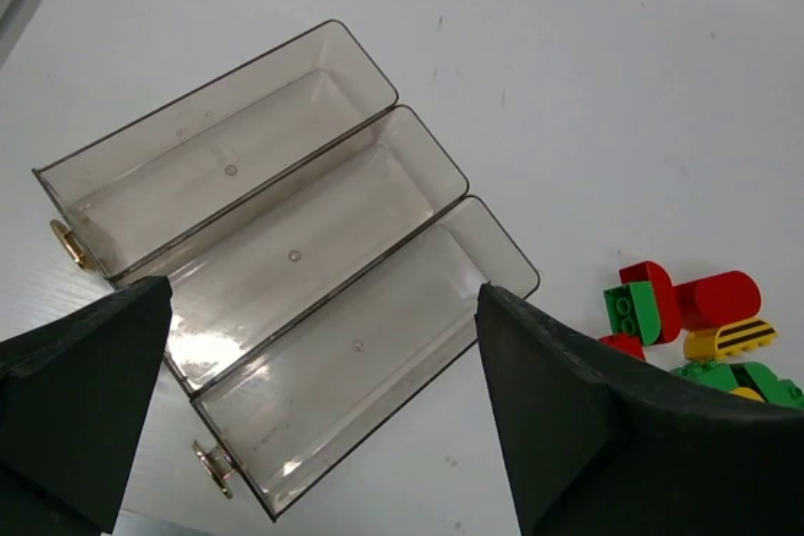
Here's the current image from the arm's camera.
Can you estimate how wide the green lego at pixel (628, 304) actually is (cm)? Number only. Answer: 3.6
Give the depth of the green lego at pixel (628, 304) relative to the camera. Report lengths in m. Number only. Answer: 0.425
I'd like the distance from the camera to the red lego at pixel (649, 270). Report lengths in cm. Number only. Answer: 43.0
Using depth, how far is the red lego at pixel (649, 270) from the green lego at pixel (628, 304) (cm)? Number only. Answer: 3.2
